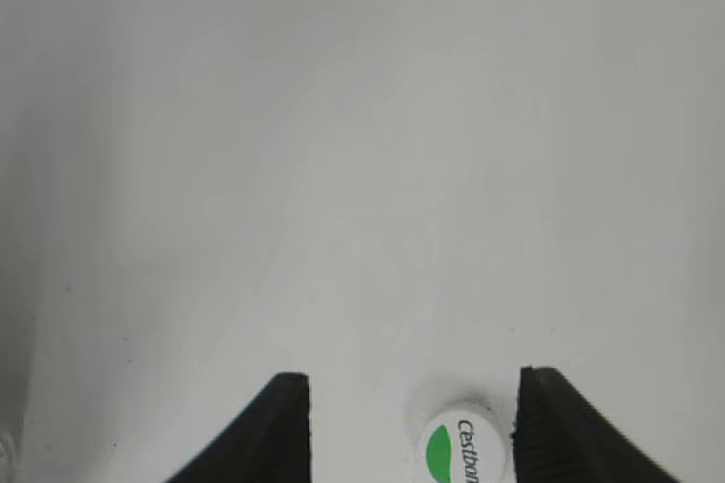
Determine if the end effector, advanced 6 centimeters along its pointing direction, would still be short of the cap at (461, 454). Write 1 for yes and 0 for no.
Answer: 1
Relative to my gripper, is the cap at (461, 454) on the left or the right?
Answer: Right.
